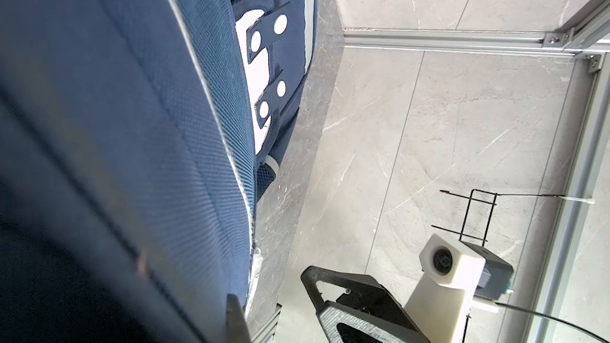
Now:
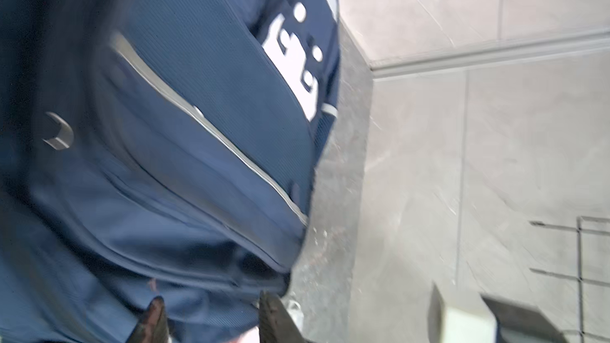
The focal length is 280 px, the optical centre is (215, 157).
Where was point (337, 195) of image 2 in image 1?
[299, 155]
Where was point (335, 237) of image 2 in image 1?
[292, 192]
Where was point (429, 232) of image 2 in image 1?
[364, 190]
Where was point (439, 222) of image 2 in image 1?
[373, 183]
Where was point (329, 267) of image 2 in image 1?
[283, 217]
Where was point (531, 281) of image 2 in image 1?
[429, 233]
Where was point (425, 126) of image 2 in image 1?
[379, 98]
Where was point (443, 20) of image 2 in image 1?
[418, 1]
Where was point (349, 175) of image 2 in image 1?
[311, 137]
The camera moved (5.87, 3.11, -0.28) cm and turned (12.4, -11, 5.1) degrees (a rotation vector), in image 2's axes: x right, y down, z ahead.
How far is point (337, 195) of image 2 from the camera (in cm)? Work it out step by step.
In image 1: (299, 155)
Lens distortion: small
Without the rotation = (299, 155) rotated by (-12.4, 11, -5.1) degrees = (367, 208)
Parallax in x = 367 - 337 = 30 px
Pixels from centre = 367 - 215 = 152 px
Depth = (focal length * move right - pixels from centre * move ahead) / parallax = (280 * 5.87 - 152 * (-0.28)) / 30 = (1643.6 - (-42.56)) / 30 = 1686.16 / 30 = 56.2 cm
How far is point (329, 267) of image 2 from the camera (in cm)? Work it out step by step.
In image 1: (283, 217)
Lens distortion: small, but non-square pixels can throw off triangulation
Estimated depth ≈ 54.6 cm
